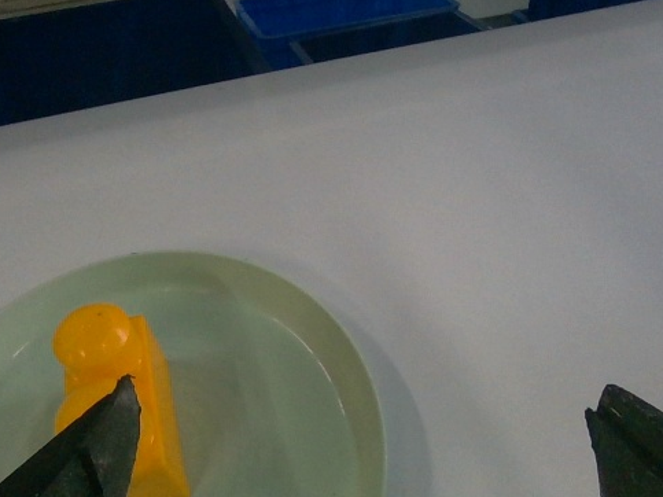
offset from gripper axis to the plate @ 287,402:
0.019 meters left; 0.085 meters down
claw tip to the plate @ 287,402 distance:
0.131 meters
